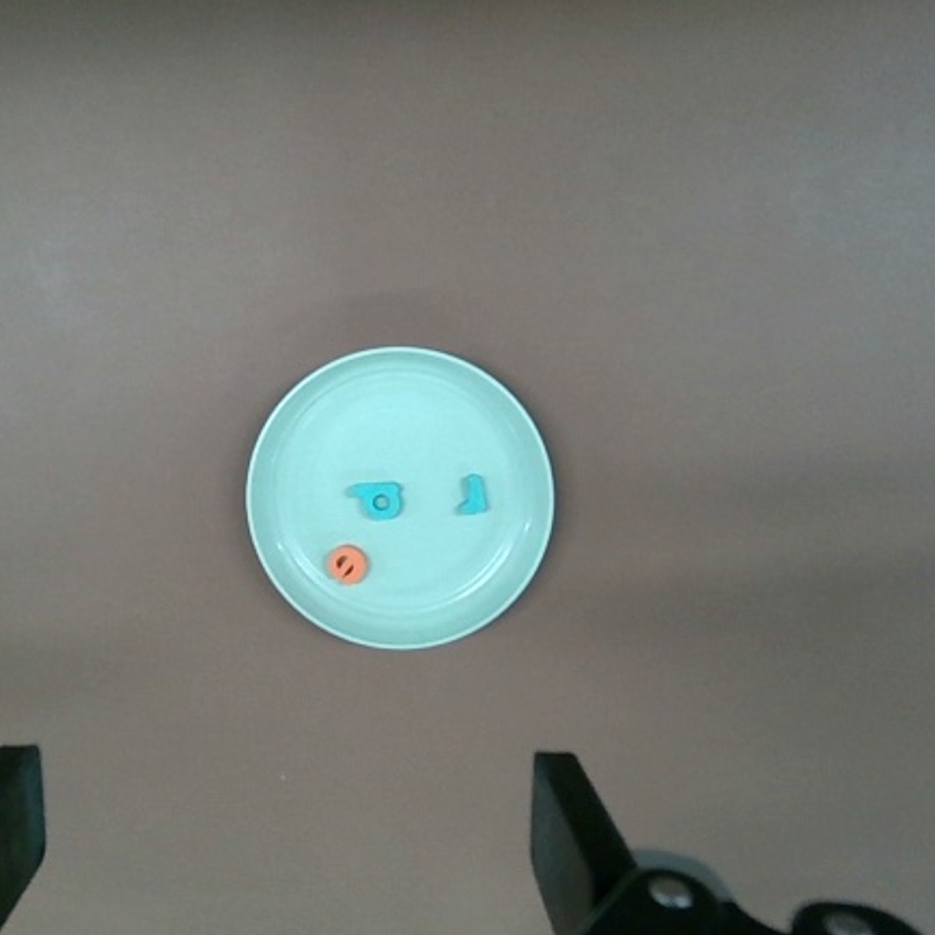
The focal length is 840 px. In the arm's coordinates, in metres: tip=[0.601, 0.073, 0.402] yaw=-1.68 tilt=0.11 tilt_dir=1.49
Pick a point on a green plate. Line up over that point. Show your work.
Green plate: at (403, 498)
Spot straight below the gripper: (391, 484)
Offset right in the picture ≈ 0.008 m
Offset up in the picture ≈ -0.010 m
Picture right, in the arm's axes = (cos(yaw), sin(yaw)) = (cos(-1.68), sin(-1.68)) = (-0.109, -0.994)
Picture up, in the arm's axes = (-sin(yaw), cos(yaw)) = (0.994, -0.109)
Move = offset right × picture right + offset up × picture up = 0.008 × (-0.109, -0.994) + (-0.010) × (0.994, -0.109) = (-0.011, -0.007) m
Target = tip + move = (0.601, 0.073) + (-0.011, -0.007) = (0.590, 0.066) m
Distance to move = √((-0.011)² + (-0.007)²) = 0.013 m
Lined up before moving (within 0.02 m)? 0.013 < 0.02, so yes
